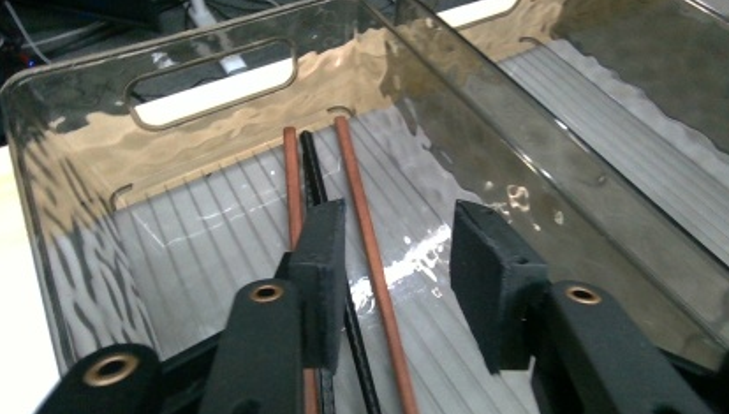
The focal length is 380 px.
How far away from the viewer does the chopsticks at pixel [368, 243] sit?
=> 19.6cm
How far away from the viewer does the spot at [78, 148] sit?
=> 17.5cm
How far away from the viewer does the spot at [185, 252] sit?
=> 19.0cm
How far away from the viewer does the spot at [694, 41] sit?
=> 23.3cm
